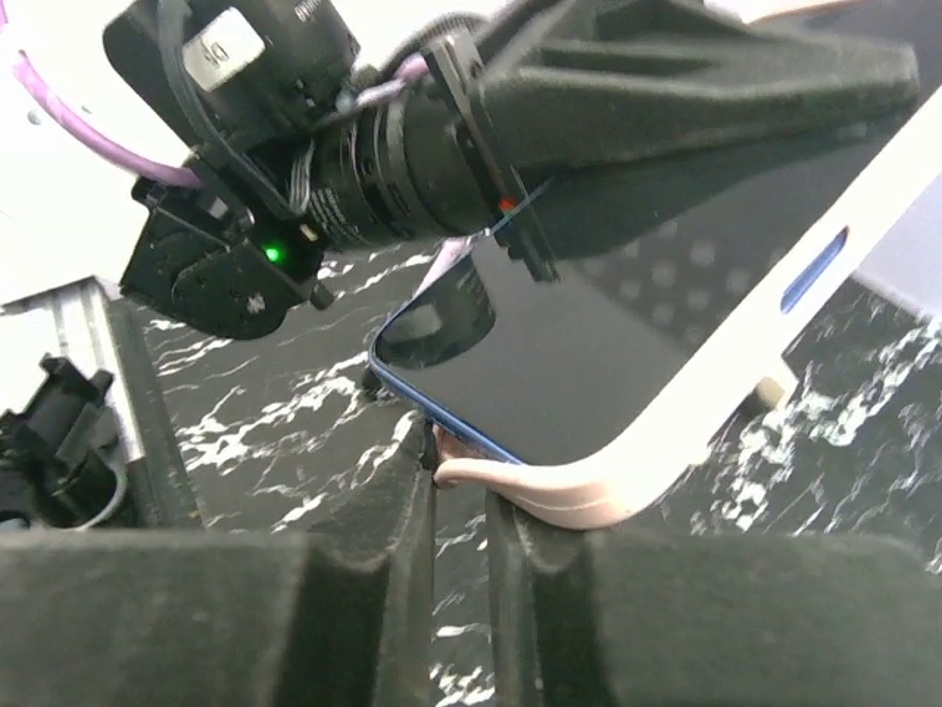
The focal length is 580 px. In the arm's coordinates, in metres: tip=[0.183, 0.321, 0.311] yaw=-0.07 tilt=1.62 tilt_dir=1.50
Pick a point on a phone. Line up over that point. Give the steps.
Phone: at (593, 379)
Spot straight below the gripper: (466, 436)
Error right in the image ≈ 0.023 m
Error up in the image ≈ -0.028 m (measured in the arm's xy plane; from this camera angle, the point appears above the landing spot)
Image right, in the arm's axes = (cos(yaw), sin(yaw)) = (cos(-0.07), sin(-0.07)) = (0.998, -0.070)
Image up, in the arm's axes = (-sin(yaw), cos(yaw)) = (0.070, 0.998)
Move = error right × image right + error up × image up = 0.023 × (0.998, -0.070) + (-0.028) × (0.070, 0.998) = (0.021, -0.030) m
Target = tip + move = (0.183, 0.321) + (0.021, -0.030) = (0.204, 0.291) m
Length of the move = √(0.021² + (-0.030)²) = 0.037 m
Lined up before the move (within 0.02 m)? 0.037 ≥ 0.02, so no
